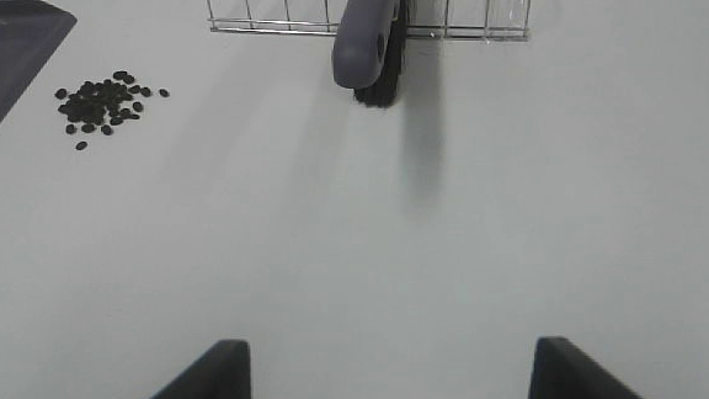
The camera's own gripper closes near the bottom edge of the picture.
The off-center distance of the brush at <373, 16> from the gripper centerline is 3 mm left.
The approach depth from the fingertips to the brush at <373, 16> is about 281 mm.
